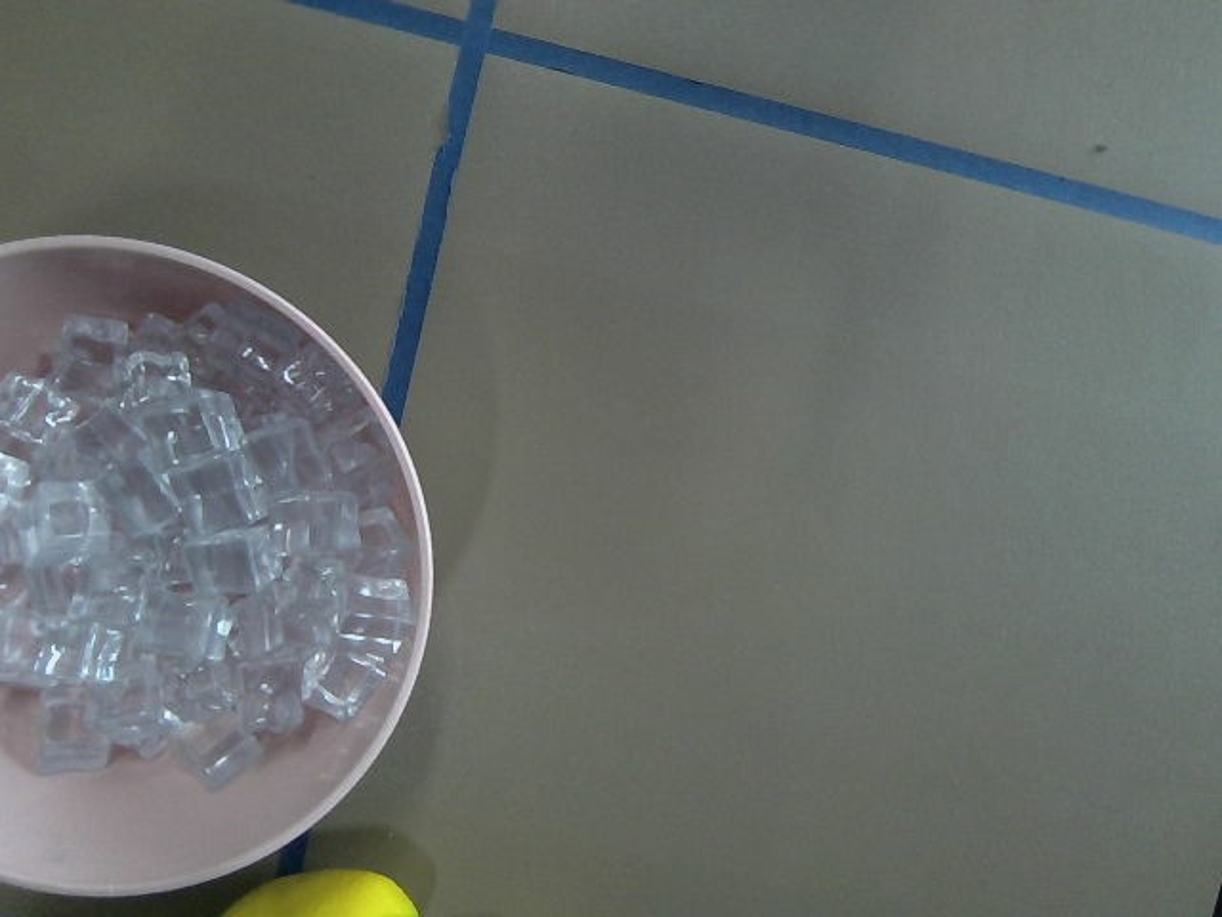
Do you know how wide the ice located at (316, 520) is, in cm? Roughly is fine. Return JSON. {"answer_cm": 3}
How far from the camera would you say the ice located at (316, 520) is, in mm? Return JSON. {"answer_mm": 306}
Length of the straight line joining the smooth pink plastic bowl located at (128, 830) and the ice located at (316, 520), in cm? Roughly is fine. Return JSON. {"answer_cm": 12}
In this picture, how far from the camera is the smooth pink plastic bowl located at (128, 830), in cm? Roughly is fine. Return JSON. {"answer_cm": 30}
